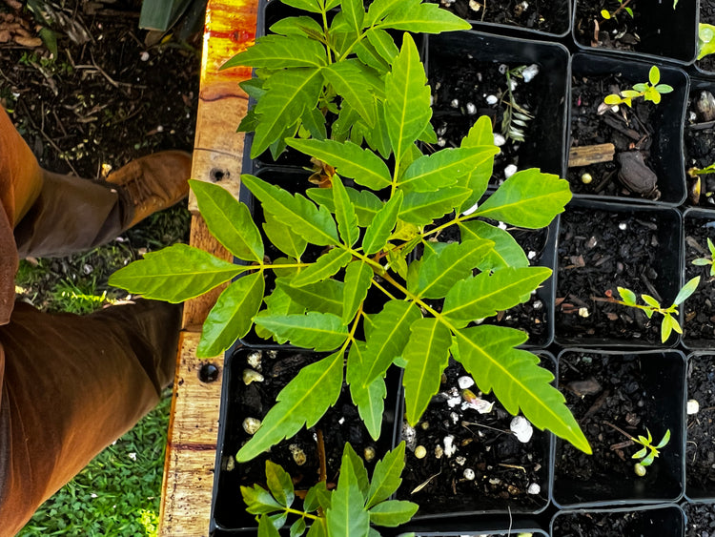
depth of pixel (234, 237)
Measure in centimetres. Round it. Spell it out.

thirty-one centimetres

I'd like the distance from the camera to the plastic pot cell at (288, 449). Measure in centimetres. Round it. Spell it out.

forty-three centimetres

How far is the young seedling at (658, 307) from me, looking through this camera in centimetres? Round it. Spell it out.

forty-three centimetres

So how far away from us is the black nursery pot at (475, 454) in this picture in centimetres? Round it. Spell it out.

forty-five centimetres

